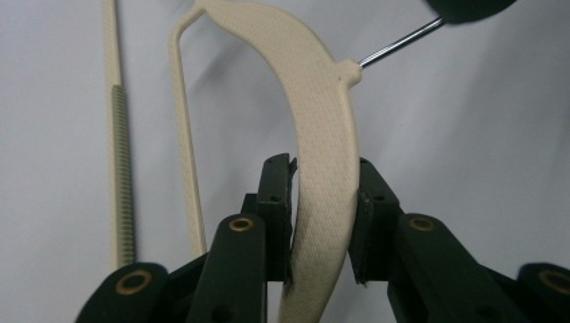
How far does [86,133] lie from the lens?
16.1 centimetres

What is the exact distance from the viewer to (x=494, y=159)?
128 millimetres

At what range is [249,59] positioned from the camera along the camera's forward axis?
164 mm

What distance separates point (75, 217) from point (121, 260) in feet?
0.122

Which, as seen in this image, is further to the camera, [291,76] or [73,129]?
[73,129]

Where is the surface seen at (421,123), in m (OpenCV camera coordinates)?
(0.065, -0.018, 0.139)

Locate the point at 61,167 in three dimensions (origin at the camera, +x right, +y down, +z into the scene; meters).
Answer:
(-0.120, 0.003, 0.155)

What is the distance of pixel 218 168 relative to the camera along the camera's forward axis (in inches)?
5.62

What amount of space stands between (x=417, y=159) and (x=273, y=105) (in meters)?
0.075

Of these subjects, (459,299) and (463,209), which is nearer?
(459,299)

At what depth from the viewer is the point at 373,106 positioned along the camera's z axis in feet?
0.476

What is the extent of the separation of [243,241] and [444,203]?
99 millimetres

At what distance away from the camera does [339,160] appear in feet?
0.247

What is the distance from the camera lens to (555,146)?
12.7 centimetres

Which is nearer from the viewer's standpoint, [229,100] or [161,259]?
[161,259]

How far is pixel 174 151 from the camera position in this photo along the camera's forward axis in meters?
0.150

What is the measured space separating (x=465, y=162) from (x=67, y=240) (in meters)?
0.189

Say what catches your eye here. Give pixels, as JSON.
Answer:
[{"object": "cream plastic hanger", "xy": [323, 133]}]
